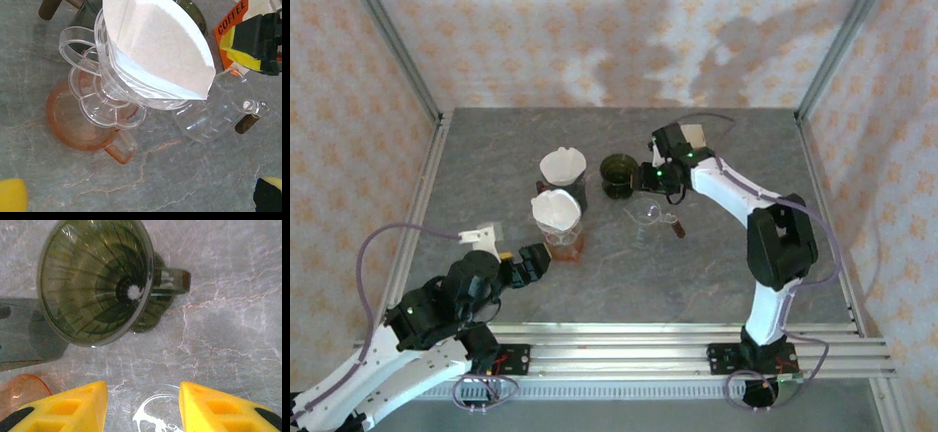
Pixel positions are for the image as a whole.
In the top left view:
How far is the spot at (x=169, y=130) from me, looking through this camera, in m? around 0.395 m
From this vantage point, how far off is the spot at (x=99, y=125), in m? around 0.227 m
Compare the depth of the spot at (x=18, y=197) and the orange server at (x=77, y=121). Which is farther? the orange server at (x=77, y=121)
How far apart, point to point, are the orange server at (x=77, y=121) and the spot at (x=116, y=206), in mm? around 121 mm
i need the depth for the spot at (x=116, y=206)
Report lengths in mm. around 297 mm
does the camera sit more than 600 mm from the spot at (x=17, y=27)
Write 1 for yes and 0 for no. 0
